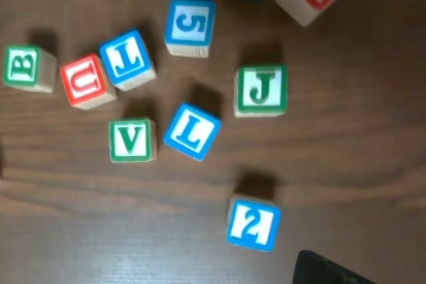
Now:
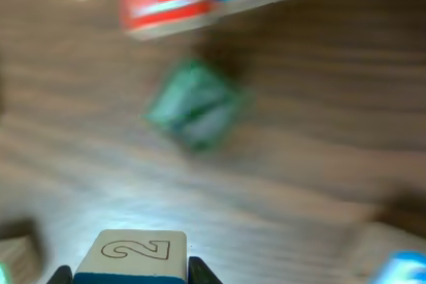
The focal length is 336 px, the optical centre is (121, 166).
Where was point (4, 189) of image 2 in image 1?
[10, 219]
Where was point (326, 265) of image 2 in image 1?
[219, 229]
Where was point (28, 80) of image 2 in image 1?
[19, 144]
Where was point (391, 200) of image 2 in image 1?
[243, 179]
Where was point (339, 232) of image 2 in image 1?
[220, 205]
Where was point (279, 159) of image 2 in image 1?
[174, 166]
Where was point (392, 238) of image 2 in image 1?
[241, 198]
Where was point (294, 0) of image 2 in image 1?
[160, 77]
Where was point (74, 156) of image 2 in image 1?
[53, 187]
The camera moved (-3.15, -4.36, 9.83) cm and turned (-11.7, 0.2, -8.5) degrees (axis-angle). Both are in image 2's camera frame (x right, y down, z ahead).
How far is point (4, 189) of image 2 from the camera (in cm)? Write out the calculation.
In image 1: (10, 219)
Lens distortion: small
Corrected for the turn = (10, 219) rotated by (11.7, -0.2, 8.5) degrees = (8, 133)
Shift in y = 133 - 189 = -56 px
Pixels from centre = 133 - 166 = -33 px
Depth = (focal length × move down - pixels from centre × move ahead) / shift = (336 × (-4.36) - (-33) × 9.83) / (-56) = (-1464.96 - (-324.39)) / (-56) = -1140.57 / (-56) = 20.4 cm
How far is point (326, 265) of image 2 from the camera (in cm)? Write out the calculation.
In image 1: (219, 229)
Lens distortion: small
Corrected for the turn = (219, 229) rotated by (11.7, -0.2, 8.5) degrees = (211, 173)
Shift in x = 211 - 326 = -115 px
Pixels from centre = 211 - 121 = 90 px
Depth = (focal length × move right - pixels from centre × move ahead) / shift = (336 × (-3.15) - 90 × 9.83) / (-115) = (-1058.4 - 884.7) / (-115) = -1943.1 / (-115) = 16.9 cm
